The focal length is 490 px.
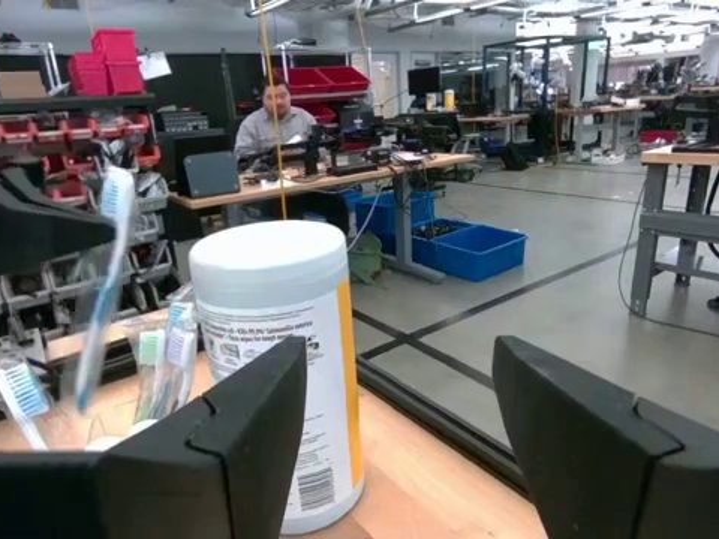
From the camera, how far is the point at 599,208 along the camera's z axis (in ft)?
15.005

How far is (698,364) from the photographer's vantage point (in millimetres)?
2036

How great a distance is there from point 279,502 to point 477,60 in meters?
6.192

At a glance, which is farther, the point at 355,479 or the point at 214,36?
the point at 214,36

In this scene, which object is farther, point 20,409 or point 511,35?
point 511,35

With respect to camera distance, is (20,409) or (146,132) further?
(146,132)

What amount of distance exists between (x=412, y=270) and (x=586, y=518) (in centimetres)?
322.1

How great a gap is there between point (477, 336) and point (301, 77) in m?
3.440

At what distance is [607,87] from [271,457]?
6481 millimetres

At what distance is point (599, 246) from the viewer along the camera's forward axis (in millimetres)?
3594

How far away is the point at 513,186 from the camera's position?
5510 mm

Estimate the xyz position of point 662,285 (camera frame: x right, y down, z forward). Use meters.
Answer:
(1.774, 0.092, 2.837)

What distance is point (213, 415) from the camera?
6.7 centimetres

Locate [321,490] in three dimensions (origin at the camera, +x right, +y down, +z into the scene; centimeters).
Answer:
(-2.7, 15.7, 34.2)

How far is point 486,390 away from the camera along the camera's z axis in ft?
6.456

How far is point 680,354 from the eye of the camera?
2120mm

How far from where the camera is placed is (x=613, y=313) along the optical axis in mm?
2537
